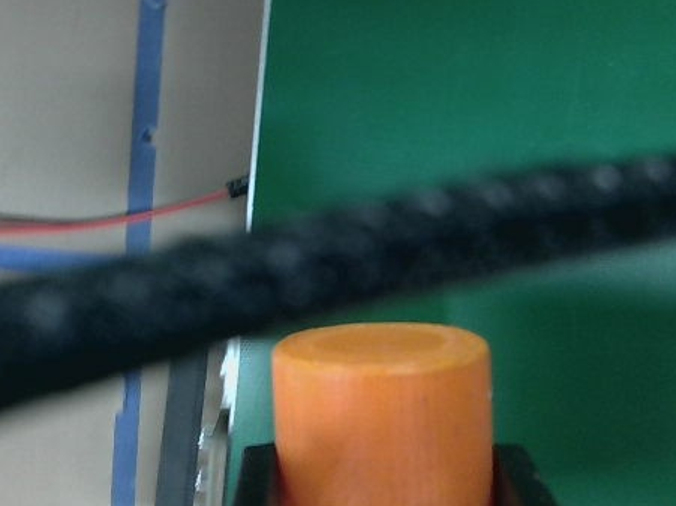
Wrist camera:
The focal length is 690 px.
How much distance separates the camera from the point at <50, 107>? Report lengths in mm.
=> 271 mm
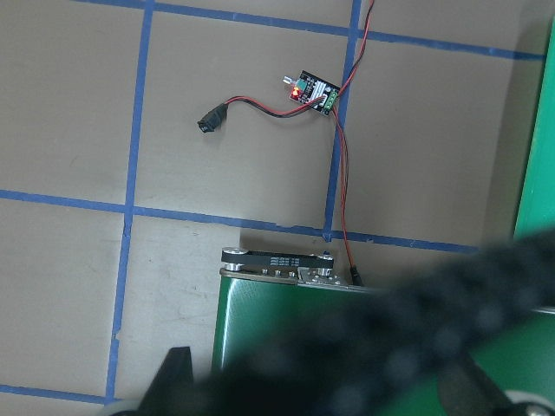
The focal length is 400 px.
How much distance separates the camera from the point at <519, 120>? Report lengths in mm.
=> 479 mm
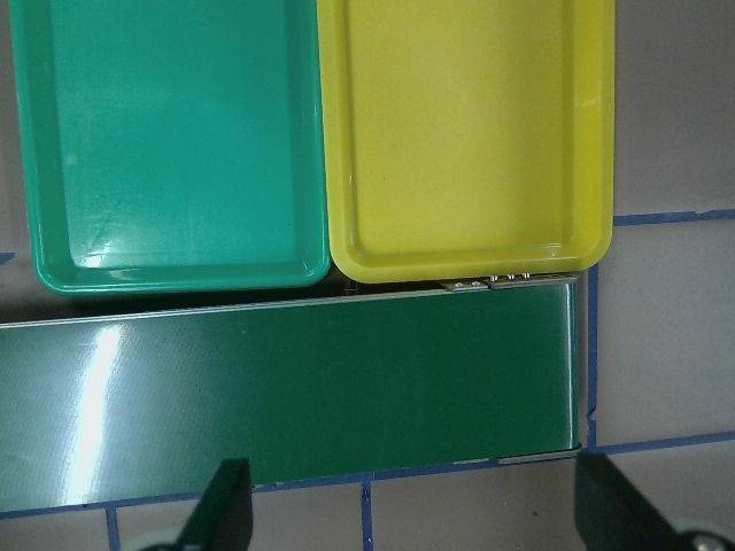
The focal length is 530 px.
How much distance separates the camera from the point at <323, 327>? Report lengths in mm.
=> 433 mm
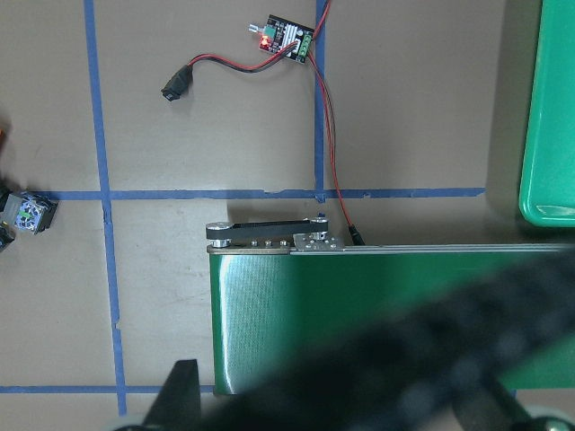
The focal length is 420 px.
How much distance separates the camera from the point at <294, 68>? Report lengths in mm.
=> 440 mm
